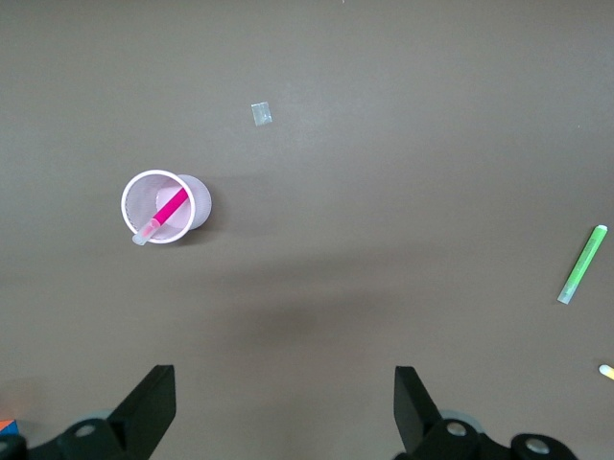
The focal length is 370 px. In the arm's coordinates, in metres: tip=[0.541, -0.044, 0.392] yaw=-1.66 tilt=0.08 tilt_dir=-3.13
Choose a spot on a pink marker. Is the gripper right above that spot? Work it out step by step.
Pink marker: at (148, 230)
Where the gripper would land: (301, 231)
Offset right in the image: about -0.187 m
Offset up in the image: about 0.020 m
Image right, in the arm's axes = (cos(yaw), sin(yaw)) = (cos(-1.66), sin(-1.66)) = (-0.089, -0.996)
Image up, in the arm's axes = (-sin(yaw), cos(yaw)) = (0.996, -0.089)
Move = offset right * image right + offset up * image up = -0.187 * (-0.089, -0.996) + 0.020 * (0.996, -0.089) = (0.037, 0.184) m
Target = tip + move = (0.541, -0.044) + (0.037, 0.184) = (0.578, 0.140) m
Length of the move = sqrt(0.037^2 + 0.184^2) = 0.188 m
Lined up (within 0.02 m)? 0.188 >= 0.02, so no
